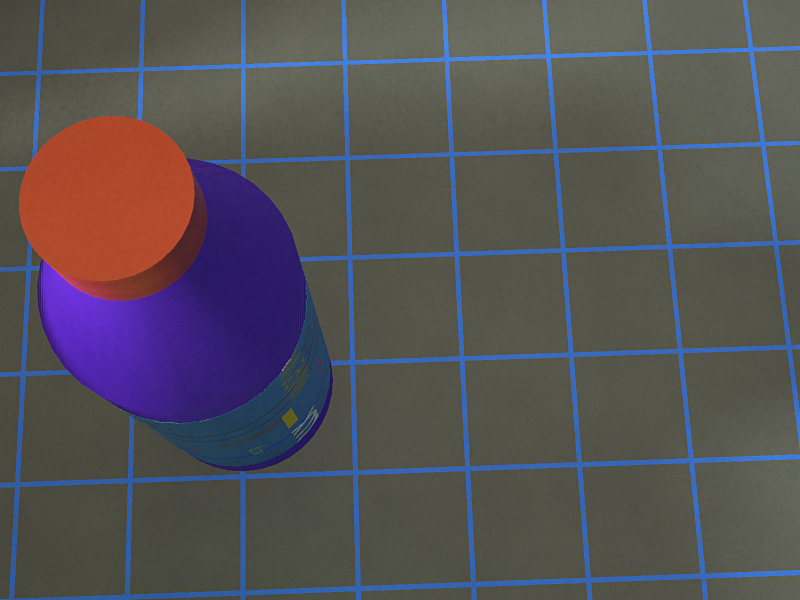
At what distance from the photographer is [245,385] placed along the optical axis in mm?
236

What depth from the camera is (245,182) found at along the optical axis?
242mm

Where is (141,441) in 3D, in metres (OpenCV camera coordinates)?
(-0.082, 0.045, 0.352)

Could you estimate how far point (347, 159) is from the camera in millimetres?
376

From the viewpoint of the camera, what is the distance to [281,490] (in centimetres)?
34.8

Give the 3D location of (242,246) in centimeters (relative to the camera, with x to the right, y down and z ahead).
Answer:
(-3.1, -1.1, 22.0)

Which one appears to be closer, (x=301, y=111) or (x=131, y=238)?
(x=131, y=238)

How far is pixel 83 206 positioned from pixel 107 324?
0.031 m

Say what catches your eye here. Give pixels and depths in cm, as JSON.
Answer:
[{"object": "bottle", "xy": [175, 293], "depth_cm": 20.7}]

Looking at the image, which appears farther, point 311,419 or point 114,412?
point 114,412

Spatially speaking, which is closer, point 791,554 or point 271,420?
point 271,420

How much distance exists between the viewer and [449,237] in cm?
36.9

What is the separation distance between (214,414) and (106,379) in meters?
0.029

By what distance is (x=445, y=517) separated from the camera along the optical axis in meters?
0.346

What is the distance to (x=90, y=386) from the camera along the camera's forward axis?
233 millimetres

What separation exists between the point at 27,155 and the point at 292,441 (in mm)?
140

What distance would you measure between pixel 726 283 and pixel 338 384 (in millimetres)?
132

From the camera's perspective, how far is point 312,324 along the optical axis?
274 mm
